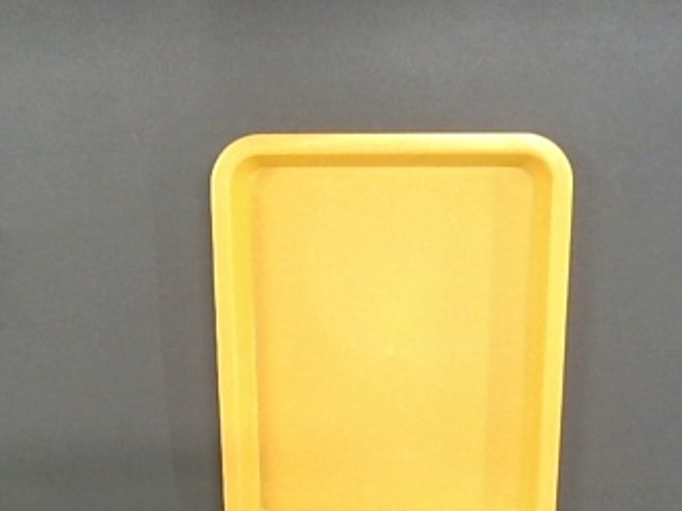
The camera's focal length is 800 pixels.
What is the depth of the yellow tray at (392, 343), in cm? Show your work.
Physical size ≈ 26.5 cm
Edges: (217, 347), (565, 347)
Apparent size = 565 − 217 = 348 px
Depth = focal length × physical size / apparent size = 800 × 26.5 / 348 = 60.9 cm
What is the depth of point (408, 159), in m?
0.597
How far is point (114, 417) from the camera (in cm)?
66.3
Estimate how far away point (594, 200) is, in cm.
60.7
